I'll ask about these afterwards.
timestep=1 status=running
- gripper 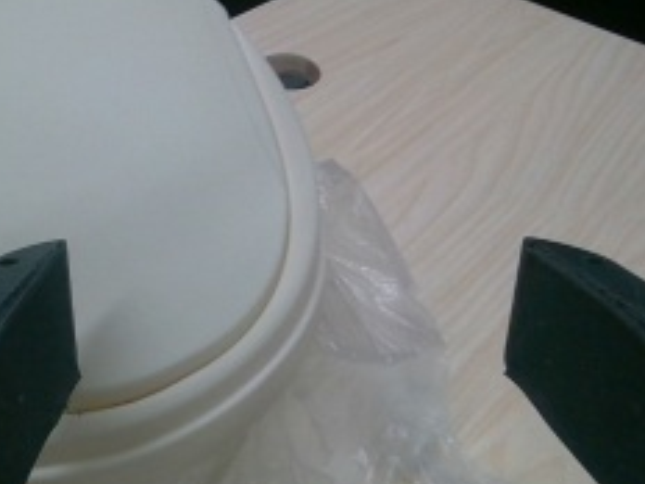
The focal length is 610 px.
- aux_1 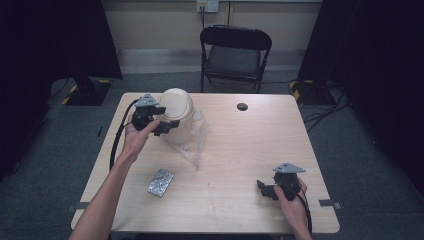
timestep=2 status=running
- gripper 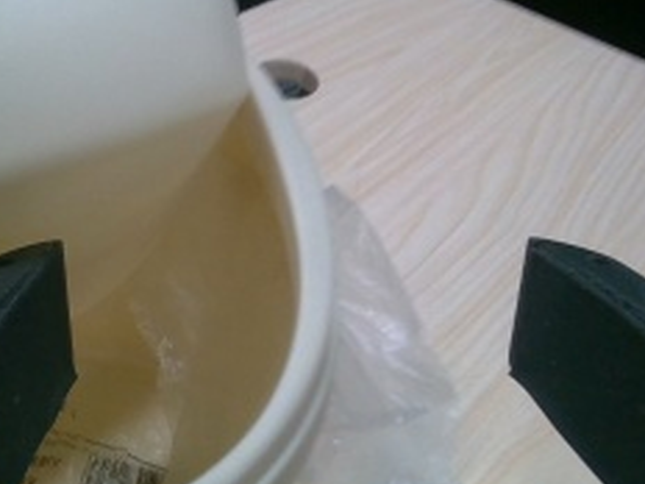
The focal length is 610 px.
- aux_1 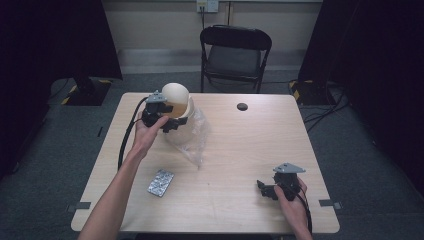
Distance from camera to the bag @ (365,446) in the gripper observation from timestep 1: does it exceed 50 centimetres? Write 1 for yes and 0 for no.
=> 0
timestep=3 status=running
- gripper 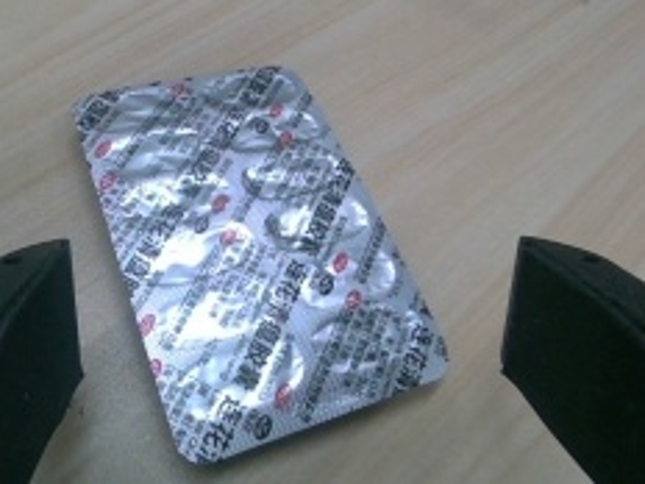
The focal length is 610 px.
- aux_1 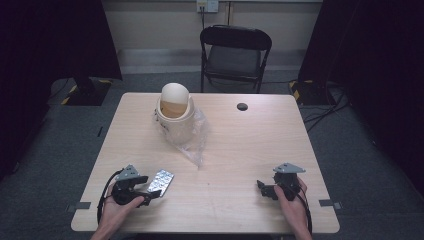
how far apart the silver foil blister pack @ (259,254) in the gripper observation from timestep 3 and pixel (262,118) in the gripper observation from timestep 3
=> Approx. 3.7 centimetres
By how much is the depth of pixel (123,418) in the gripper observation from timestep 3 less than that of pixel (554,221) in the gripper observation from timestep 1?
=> 26.7 centimetres
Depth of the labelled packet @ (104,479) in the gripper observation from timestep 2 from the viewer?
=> Approx. 22.0 centimetres
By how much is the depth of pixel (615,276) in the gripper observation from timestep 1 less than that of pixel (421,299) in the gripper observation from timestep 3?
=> 3.8 centimetres
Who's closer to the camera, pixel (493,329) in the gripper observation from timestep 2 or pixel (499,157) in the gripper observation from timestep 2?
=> Pixel (493,329) in the gripper observation from timestep 2
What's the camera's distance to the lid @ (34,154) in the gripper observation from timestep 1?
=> Approx. 10.8 centimetres
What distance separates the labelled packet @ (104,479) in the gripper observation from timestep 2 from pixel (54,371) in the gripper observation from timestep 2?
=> Approx. 16.0 centimetres
